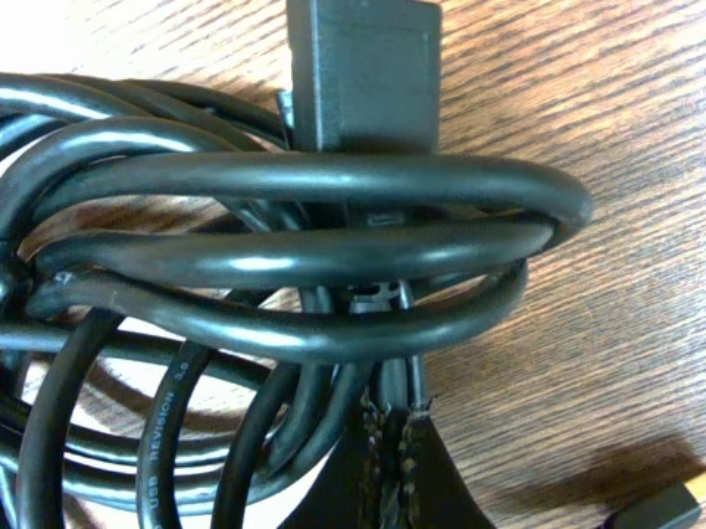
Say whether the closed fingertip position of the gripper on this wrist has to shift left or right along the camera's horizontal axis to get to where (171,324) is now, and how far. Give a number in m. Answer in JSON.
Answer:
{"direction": "left", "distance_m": 0.033}

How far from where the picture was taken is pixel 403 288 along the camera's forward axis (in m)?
0.081

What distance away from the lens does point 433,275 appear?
2.43 inches

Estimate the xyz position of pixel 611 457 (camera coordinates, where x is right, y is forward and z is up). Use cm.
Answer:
(6.1, 10.7, -4.6)

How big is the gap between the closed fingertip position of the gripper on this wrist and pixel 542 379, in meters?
0.039

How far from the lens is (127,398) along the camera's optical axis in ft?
0.392

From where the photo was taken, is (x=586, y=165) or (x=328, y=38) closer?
(x=328, y=38)

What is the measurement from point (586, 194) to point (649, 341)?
56 millimetres

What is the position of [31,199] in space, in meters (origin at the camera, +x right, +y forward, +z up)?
(-0.053, 0.083, 0.011)

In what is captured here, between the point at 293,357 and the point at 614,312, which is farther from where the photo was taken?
the point at 614,312

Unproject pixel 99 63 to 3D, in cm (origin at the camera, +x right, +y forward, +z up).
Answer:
(-5.5, 10.8, 4.4)

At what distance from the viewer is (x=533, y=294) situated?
0.341 feet

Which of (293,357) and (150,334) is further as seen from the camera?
(150,334)

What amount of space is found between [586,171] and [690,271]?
1.29 inches

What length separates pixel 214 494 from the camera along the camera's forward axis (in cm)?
10.6

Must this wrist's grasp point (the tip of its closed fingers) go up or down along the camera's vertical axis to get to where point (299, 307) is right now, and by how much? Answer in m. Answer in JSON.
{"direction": "up", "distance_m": 0.024}

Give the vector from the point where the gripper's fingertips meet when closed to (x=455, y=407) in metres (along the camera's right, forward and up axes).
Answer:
(0.017, 0.015, 0.000)

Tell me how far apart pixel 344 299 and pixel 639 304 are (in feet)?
0.224

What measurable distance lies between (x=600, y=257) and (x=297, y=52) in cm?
7.6

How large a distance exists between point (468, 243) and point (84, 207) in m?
0.090

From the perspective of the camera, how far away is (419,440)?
7.7 centimetres

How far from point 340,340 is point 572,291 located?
0.211 feet

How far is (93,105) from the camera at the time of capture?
0.080 meters

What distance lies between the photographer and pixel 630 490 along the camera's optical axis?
108mm

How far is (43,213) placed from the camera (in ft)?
0.288
